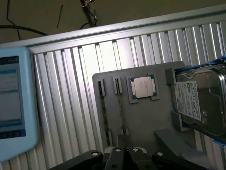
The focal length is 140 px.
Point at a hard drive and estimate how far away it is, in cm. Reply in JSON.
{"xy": [198, 102], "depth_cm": 21.2}
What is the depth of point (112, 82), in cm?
30.7
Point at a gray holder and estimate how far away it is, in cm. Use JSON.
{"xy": [141, 120], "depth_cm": 30.7}
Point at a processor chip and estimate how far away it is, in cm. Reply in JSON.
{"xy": [143, 87], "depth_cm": 29.4}
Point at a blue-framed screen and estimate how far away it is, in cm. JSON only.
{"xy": [14, 102], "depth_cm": 28.1}
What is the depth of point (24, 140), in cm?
27.5
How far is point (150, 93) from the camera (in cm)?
29.4
